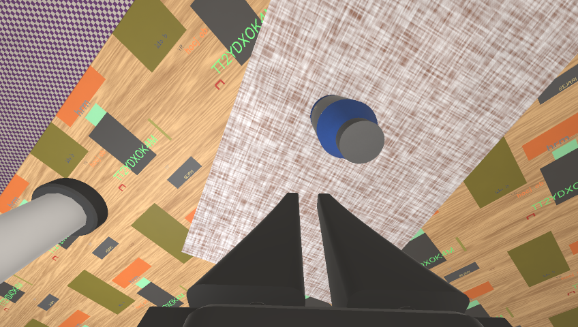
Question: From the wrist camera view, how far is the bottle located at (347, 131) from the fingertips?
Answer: about 2.1in

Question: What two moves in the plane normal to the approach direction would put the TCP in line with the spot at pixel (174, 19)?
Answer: 5.4in left and 4.9in up

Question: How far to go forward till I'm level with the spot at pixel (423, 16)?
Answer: about 6.2in

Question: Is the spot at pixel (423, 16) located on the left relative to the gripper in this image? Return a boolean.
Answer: false

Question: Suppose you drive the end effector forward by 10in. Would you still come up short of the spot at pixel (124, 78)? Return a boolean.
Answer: false

